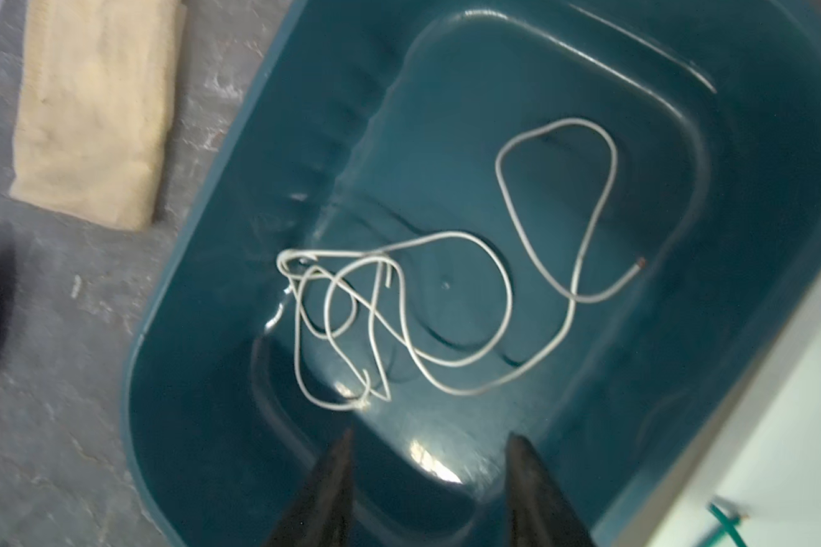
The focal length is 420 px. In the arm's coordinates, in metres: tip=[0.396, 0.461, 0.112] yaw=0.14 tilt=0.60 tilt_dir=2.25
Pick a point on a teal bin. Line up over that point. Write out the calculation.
Teal bin: pixel (780, 135)
Spot straight below the gripper: (492, 354)
Gap right in the image ≈ 0.087 m
Gap up in the image ≈ 0.073 m
Image right, in the arm's axes = (cos(yaw), sin(yaw)) = (cos(0.14), sin(0.14)) = (0.990, 0.140)
Image up, in the arm's axes = (-sin(yaw), cos(yaw)) = (-0.140, 0.990)
Move = gap right * image right + gap up * image up = 0.087 * (0.990, 0.140) + 0.073 * (-0.140, 0.990) = (0.076, 0.084) m
New position = tip + move = (0.396, 0.461) + (0.076, 0.084) = (0.472, 0.545) m
Distance to move = sqrt(0.076^2 + 0.084^2) = 0.113 m
Already lined up (within 0.02 m)? 0.113 >= 0.02, so no
